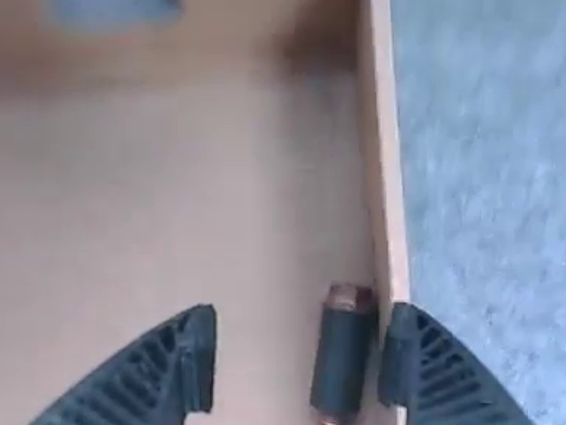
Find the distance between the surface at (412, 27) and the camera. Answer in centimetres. 26.0 cm
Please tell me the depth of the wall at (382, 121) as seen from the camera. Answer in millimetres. 184 mm
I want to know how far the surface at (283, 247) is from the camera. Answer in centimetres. 24.8 cm
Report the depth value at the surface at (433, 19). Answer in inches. 10.2 in
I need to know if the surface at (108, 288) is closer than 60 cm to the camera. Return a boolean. True
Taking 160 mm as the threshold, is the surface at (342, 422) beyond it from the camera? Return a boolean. True
